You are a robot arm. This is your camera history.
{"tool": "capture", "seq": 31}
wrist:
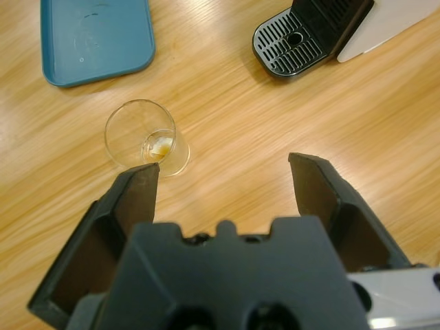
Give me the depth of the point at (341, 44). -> 0.246 m.
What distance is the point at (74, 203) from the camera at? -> 0.280 m.
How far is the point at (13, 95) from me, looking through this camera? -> 0.300 m.
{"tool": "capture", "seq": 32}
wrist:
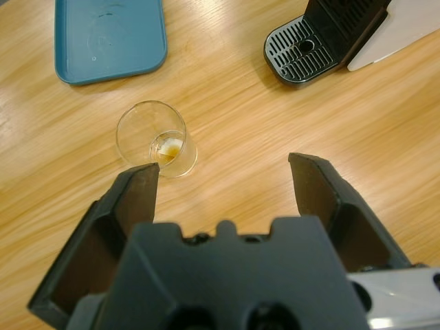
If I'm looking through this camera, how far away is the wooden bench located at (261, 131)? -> 0.282 m.
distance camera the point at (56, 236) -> 0.279 m.
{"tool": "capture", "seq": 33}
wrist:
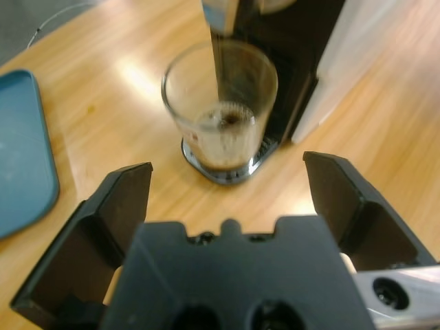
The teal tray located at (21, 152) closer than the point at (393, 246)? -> No.
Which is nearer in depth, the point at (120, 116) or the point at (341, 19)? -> The point at (341, 19).
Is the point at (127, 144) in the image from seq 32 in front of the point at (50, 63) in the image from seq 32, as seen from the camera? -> Yes.
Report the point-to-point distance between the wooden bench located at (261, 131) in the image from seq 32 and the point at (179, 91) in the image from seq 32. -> 0.132 m.
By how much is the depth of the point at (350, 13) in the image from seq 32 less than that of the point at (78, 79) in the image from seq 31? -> 0.076 m.
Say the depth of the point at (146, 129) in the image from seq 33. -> 0.244 m.
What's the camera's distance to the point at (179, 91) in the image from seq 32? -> 0.293 m.
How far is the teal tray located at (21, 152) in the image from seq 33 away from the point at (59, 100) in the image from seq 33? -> 0.081 m.
